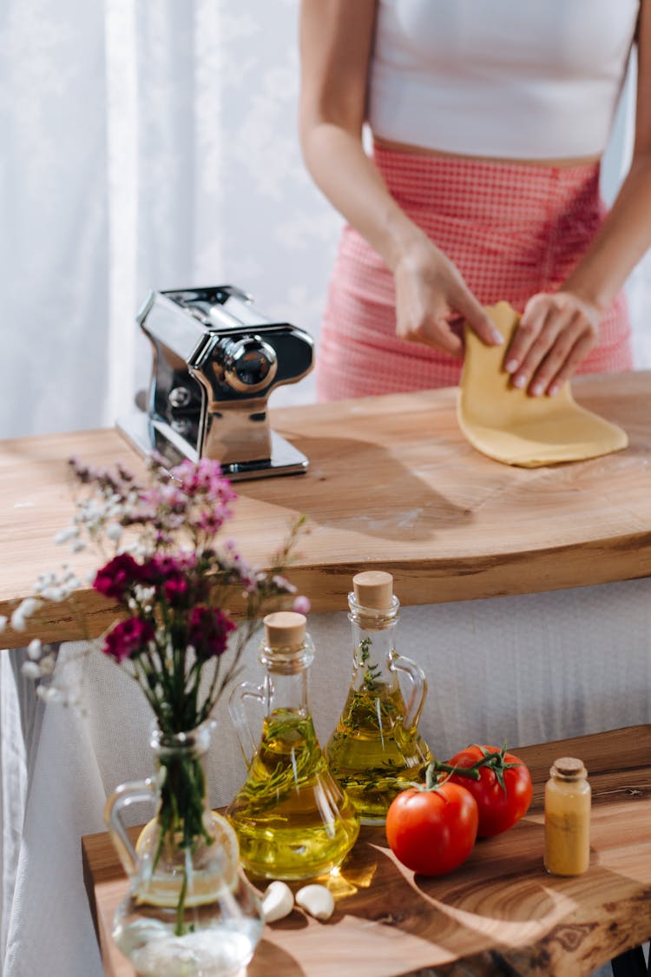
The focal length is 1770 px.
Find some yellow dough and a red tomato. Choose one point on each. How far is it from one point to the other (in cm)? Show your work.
Yellow dough: at (522, 412), depth ≈ 170.7 cm
Red tomato: at (432, 828), depth ≈ 122.0 cm
Gap across the image ≈ 32.9 cm
Depth gap = 170.7 - 122.0 = 48.7 cm
Total distance = √(gap across the image² + depth gap²) = √(32.9² + 48.7²) = 58.8 cm
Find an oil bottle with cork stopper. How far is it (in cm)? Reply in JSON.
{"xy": [287, 767], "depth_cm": 122.6}
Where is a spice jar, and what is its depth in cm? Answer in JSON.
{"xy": [567, 818], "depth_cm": 123.0}
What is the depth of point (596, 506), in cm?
150.2
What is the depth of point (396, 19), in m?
1.932
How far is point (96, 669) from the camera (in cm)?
138.0
